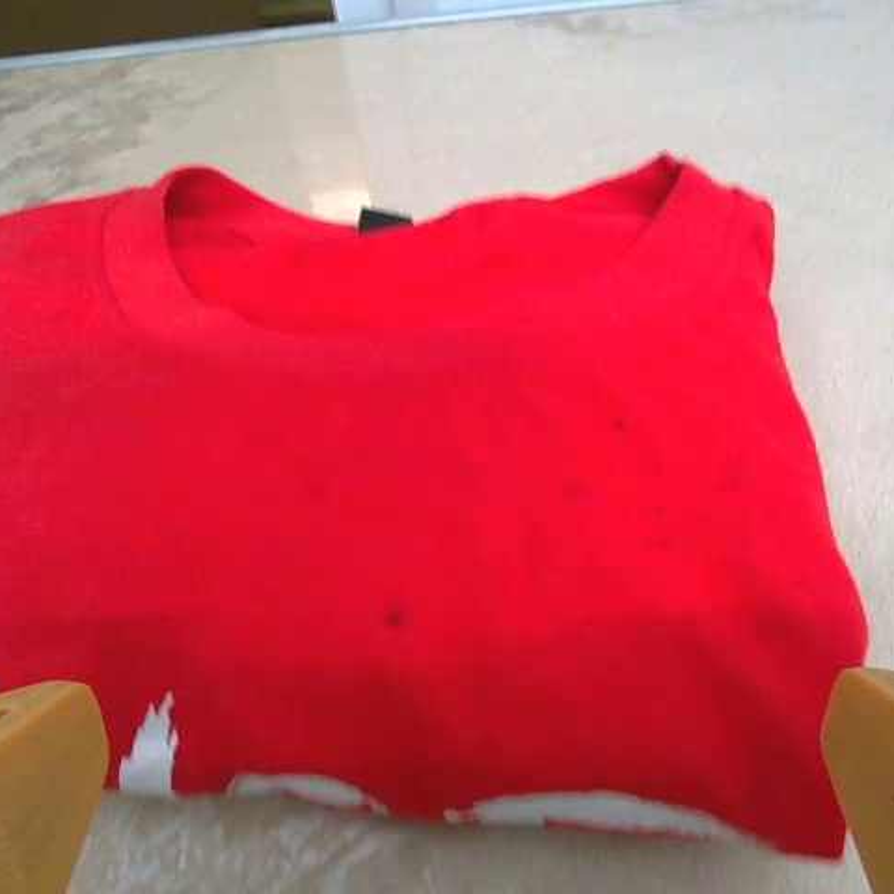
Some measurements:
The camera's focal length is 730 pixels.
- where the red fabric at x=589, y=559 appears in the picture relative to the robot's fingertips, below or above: above
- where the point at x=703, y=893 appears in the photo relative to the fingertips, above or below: below
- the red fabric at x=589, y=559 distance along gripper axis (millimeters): 39
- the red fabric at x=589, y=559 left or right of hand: right
